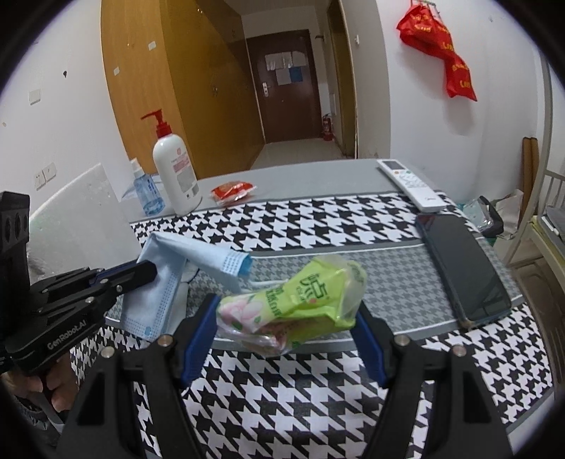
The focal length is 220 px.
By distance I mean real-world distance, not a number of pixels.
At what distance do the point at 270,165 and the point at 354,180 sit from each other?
2466 mm

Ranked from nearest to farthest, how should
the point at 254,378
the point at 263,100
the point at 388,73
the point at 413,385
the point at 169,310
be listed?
1. the point at 413,385
2. the point at 254,378
3. the point at 169,310
4. the point at 388,73
5. the point at 263,100

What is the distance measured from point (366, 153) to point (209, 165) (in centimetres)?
127.9

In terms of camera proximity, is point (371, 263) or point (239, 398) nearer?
point (239, 398)

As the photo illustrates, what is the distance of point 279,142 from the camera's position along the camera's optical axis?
357.2 centimetres

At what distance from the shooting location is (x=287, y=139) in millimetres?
3566

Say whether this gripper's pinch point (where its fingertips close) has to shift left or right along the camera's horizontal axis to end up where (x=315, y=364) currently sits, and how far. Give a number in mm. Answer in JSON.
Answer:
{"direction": "right", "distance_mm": 24}

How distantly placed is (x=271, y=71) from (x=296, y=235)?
373.8 centimetres

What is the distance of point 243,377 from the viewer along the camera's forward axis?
0.144 meters

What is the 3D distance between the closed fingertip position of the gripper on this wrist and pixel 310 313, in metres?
0.046

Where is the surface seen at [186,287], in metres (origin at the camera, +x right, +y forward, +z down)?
(-0.107, 0.219, 0.053)

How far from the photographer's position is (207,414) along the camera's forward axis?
119 mm

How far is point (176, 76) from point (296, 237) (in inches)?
58.48

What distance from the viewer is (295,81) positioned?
9.377 feet

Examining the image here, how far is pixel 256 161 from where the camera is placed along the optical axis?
2.904 metres

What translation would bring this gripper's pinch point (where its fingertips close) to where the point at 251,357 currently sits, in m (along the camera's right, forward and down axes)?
(-0.026, 0.028, 0.059)

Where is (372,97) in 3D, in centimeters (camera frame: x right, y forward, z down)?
(60.9, 114.2, -96.9)

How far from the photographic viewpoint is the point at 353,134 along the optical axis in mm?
2363

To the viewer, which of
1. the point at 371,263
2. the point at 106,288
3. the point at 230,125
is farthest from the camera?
the point at 230,125

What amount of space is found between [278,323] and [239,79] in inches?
123.23

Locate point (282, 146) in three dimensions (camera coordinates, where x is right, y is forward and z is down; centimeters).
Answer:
(-0.9, 334.3, -155.2)

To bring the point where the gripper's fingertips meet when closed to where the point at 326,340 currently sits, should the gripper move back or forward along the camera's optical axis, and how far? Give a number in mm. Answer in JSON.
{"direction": "forward", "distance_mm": 31}

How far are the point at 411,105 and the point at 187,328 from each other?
1358mm

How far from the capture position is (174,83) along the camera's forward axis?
3.255 feet

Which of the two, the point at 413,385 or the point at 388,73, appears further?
the point at 388,73

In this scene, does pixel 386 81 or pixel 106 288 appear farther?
pixel 386 81

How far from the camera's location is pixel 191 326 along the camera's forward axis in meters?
0.084
